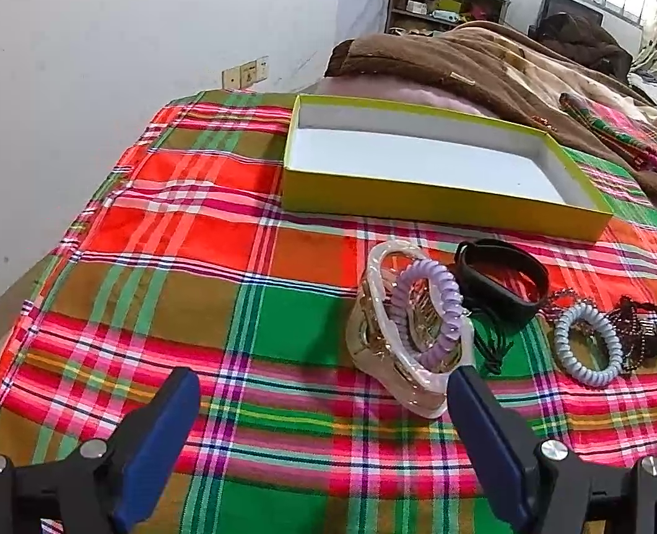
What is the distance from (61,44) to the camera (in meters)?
0.558

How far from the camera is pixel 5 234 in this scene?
62.2 centimetres

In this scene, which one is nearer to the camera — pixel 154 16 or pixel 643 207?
pixel 643 207

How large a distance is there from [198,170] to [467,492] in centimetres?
28.3

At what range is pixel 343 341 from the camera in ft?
0.632

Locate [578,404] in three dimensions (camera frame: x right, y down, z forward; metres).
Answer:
(0.139, 0.075, 0.168)

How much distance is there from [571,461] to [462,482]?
9.4 cm

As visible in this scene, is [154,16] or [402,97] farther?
[154,16]

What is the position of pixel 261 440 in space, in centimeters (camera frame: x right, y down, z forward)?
(-2.9, 7.4, 15.0)

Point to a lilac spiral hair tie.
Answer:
[430, 314]

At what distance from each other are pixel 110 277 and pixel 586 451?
0.283 m

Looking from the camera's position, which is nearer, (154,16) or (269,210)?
(269,210)

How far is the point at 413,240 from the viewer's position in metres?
0.252

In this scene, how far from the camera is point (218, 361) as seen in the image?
176mm

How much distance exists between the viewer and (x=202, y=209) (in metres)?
0.249

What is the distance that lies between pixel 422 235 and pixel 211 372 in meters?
0.163

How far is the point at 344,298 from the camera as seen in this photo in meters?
0.211

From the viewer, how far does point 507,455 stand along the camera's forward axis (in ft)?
0.231
